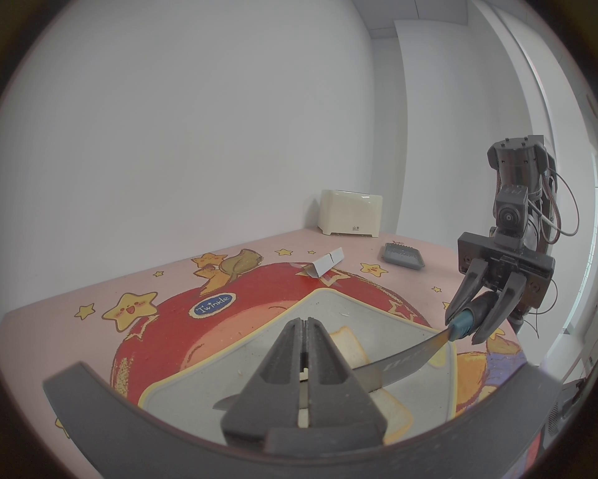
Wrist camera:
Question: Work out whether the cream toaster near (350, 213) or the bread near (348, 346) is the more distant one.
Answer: The cream toaster, it's more distant.

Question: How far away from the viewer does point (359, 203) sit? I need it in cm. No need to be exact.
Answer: I'd say 52 cm.

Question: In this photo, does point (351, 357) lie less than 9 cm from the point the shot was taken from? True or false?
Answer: False

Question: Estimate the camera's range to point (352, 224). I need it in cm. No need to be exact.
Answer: The camera is 54 cm from point (352, 224).

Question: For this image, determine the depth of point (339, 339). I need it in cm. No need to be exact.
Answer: About 15 cm.

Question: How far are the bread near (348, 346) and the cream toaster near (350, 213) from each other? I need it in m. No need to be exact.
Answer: I'd say 0.46 m.

